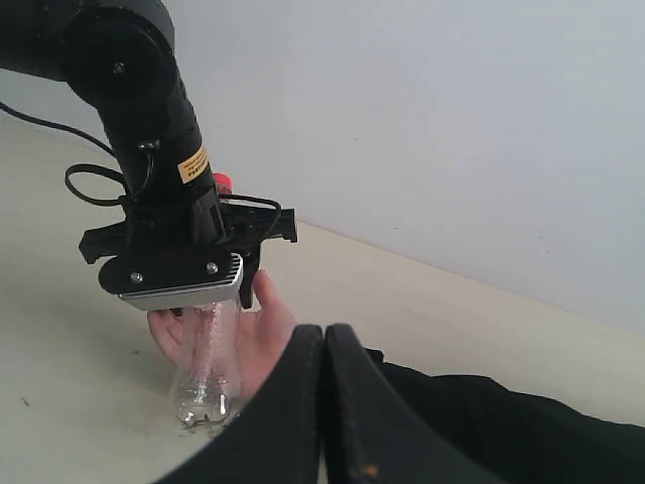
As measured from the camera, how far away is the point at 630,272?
68.0 cm

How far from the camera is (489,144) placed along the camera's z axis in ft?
2.221

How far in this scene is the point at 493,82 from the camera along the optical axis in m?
0.642

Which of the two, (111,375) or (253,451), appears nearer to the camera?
(253,451)

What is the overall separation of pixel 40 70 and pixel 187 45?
1.830 ft

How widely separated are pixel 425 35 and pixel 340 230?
0.328m

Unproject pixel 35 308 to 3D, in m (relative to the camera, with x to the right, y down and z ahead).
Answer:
(-0.314, 0.094, 0.553)

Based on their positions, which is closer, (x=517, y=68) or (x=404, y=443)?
(x=404, y=443)

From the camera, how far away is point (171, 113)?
28.7 cm

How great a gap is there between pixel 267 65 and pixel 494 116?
1.106 ft

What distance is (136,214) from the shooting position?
1.069 ft

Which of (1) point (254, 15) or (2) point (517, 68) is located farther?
(1) point (254, 15)

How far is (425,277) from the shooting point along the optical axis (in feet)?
2.457

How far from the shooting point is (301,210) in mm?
838

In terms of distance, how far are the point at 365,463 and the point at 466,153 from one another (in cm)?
67.2

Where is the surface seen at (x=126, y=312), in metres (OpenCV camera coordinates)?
(-0.222, 0.102, 0.570)

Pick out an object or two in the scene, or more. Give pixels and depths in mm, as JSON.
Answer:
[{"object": "bottle", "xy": [207, 374], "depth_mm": 358}, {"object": "pale wall", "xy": [454, 132], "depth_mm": 687}]

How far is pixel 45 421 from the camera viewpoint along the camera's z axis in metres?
0.432
